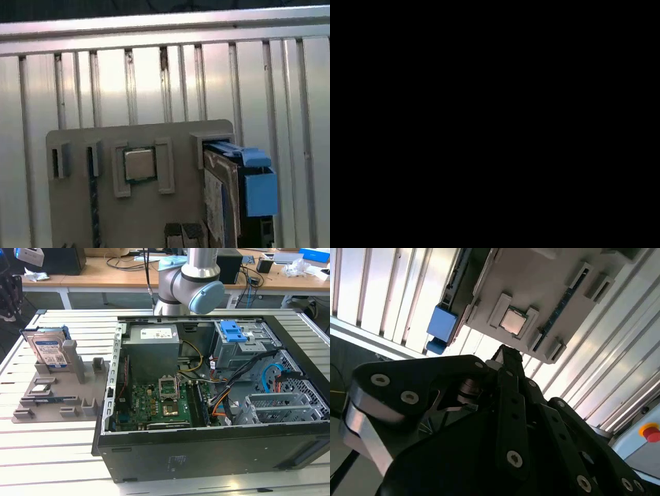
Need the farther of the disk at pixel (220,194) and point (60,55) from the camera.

point (60,55)

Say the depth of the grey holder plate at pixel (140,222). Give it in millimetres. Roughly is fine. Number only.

346

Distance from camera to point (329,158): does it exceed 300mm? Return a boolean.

True

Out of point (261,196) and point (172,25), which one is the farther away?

point (172,25)

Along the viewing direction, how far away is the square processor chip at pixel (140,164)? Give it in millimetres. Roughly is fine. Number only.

337

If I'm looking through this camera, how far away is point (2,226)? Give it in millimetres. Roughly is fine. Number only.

348

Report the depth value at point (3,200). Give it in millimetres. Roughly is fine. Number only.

347

